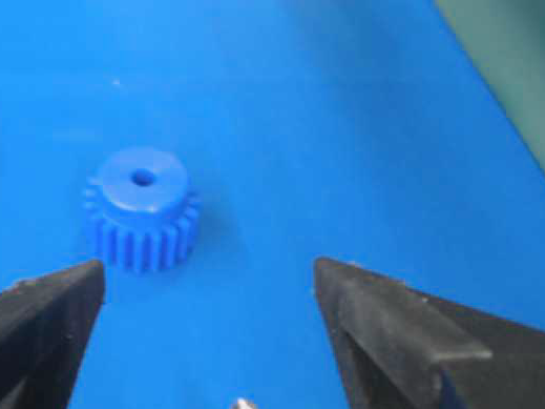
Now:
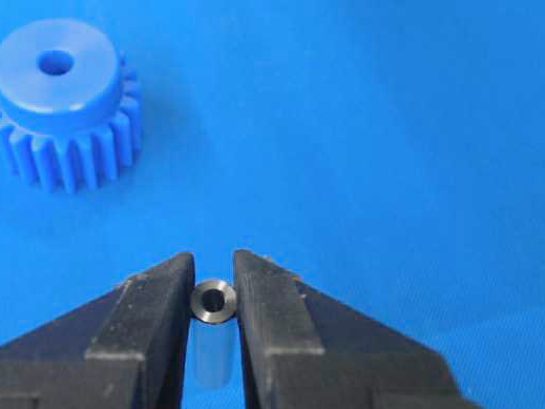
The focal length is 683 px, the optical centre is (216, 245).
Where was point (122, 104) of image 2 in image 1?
[185, 212]
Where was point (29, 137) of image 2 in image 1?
[116, 228]
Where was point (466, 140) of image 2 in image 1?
[447, 270]
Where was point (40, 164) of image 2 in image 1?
[120, 249]
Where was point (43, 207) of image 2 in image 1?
[116, 282]
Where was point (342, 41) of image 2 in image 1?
[356, 186]
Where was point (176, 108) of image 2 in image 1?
[224, 222]
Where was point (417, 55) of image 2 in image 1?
[414, 203]
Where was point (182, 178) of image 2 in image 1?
[223, 273]
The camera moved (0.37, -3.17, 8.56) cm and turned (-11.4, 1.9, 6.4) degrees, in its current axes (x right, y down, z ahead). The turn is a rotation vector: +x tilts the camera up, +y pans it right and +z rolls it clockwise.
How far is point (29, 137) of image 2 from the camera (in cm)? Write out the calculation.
Same point in image 1: (116, 228)
Lens distortion: small
Without the rotation = (116, 228) rotated by (11.4, -1.9, -6.4) degrees = (81, 102)
Disparity in x = 81 - 29 = 52 px
Pixels from centre = 81 - 216 = -135 px
Depth = (focal length × move right - pixels from centre × move ahead) / disparity = (683 × 0.37 - (-135) × 8.56) / 52 = (252.71 - (-1155.6)) / 52 = 1408.31 / 52 = 27.1 cm
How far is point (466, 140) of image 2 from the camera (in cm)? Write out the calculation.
Same point in image 1: (447, 270)
Lens distortion: small
Without the rotation = (447, 270) rotated by (11.4, -1.9, -6.4) degrees = (419, 109)
Disparity in x = 419 - 466 = -47 px
Pixels from centre = 419 - 216 = 203 px
Depth = (focal length × move right - pixels from centre × move ahead) / disparity = (683 × 0.37 - 203 × 8.56) / (-47) = (252.71 - 1737.68) / (-47) = -1484.97 / (-47) = 31.6 cm
